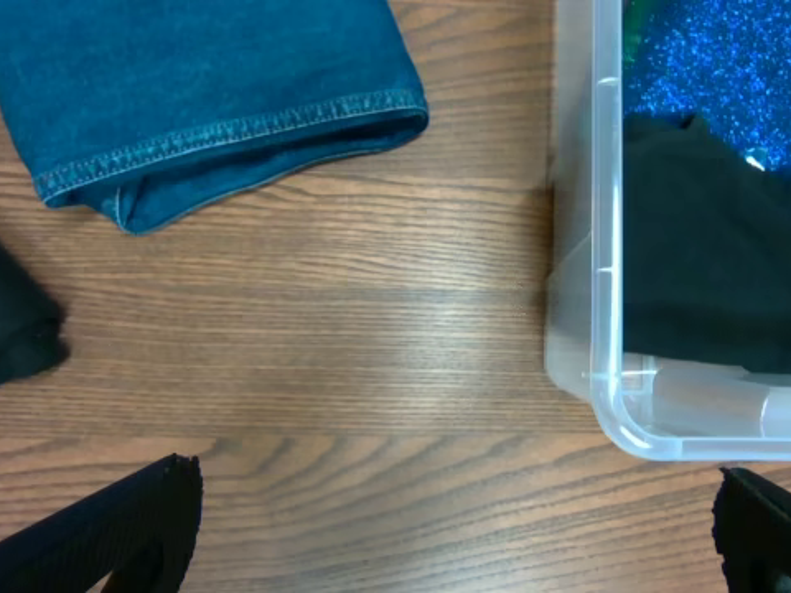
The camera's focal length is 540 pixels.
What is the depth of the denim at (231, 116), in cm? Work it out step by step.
Actual span ~ 22.1 cm
Endpoints: (4, 116), (427, 116)
Span in pixels = 427 - 4 = 423 px
Distance from the camera = focal length * actual span / span in pixels = 540 * 22.1 / 423 = 28.2 cm
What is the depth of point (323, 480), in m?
0.318
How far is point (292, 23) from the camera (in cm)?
29.2
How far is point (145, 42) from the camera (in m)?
0.278
